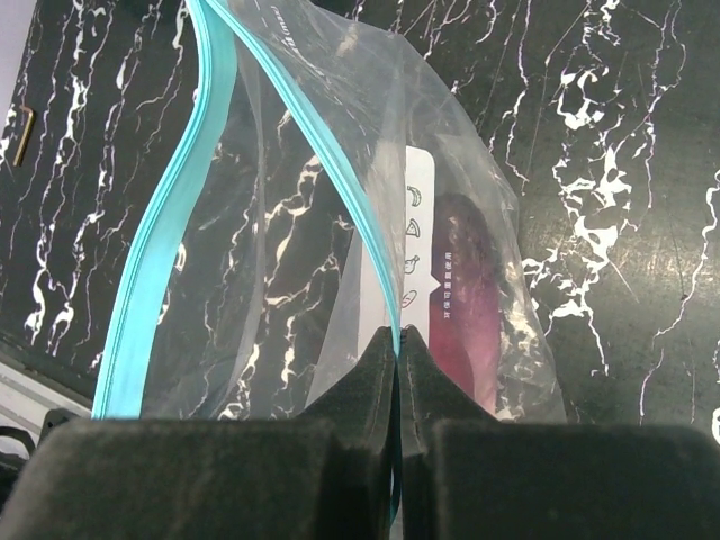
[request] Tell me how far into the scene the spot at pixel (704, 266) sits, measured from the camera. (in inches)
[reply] About 11.1 in.
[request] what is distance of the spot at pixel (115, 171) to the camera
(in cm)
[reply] About 48.8 cm.
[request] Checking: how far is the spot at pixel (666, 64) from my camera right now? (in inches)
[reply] About 11.7 in.
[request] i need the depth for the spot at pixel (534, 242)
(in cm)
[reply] About 32.4 cm.
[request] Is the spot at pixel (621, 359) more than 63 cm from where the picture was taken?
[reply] Nope.
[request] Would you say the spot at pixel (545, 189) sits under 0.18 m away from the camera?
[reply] Nope.
